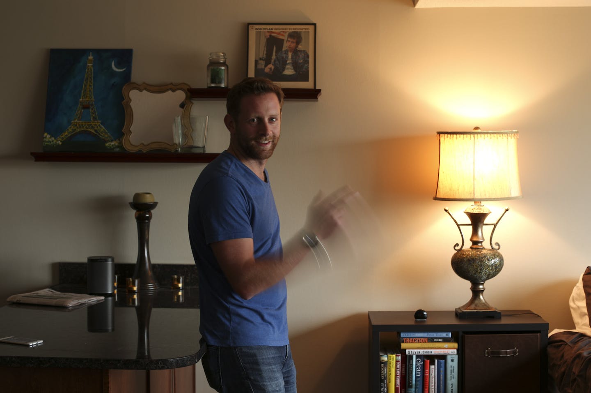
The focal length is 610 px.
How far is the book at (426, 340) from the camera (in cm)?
264.8
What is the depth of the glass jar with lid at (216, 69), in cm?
287.9
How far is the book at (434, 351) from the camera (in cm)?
263.5
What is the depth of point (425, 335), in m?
2.65
